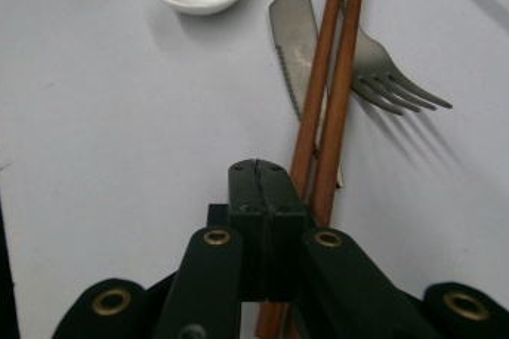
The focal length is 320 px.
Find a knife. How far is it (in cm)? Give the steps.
Location: (292, 21)
Opposite edges: (278, 54), (315, 46)
Size in the image = √((315 − 278)² + (54 − 46)²) = 38 px
Real size ≈ 1.8 cm
Depth = focal length × real size / size in the image = 320 × 1.8 / 38 = 15.2 cm
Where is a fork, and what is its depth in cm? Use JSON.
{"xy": [382, 83], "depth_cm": 13.6}
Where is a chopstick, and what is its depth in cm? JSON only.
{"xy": [323, 194], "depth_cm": 10.7}
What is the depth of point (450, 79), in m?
0.137
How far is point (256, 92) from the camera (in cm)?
14.4
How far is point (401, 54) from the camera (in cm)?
14.5
